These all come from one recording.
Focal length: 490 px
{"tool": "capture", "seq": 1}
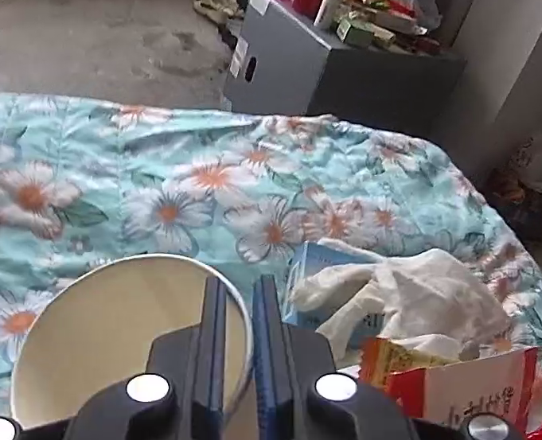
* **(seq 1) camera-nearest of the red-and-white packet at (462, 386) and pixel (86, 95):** red-and-white packet at (462, 386)
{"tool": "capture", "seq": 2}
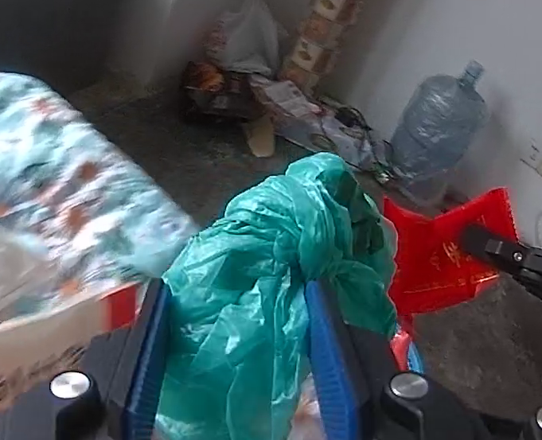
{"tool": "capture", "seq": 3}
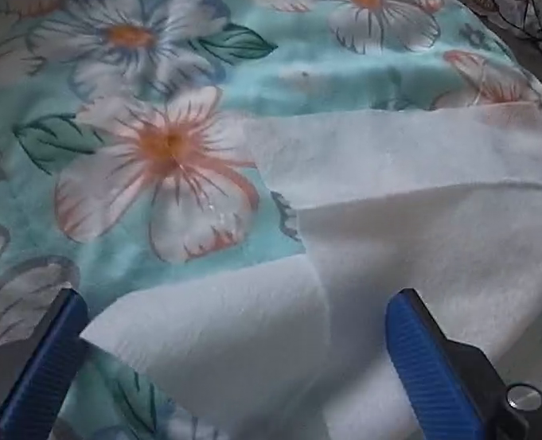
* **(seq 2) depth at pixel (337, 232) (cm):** 13.1
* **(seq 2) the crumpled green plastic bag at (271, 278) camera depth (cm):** 12.2
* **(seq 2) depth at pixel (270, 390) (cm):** 11.3
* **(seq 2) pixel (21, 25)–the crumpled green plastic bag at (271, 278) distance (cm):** 111.8
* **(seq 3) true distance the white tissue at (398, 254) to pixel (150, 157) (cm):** 7.7
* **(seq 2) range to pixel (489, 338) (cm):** 127.5
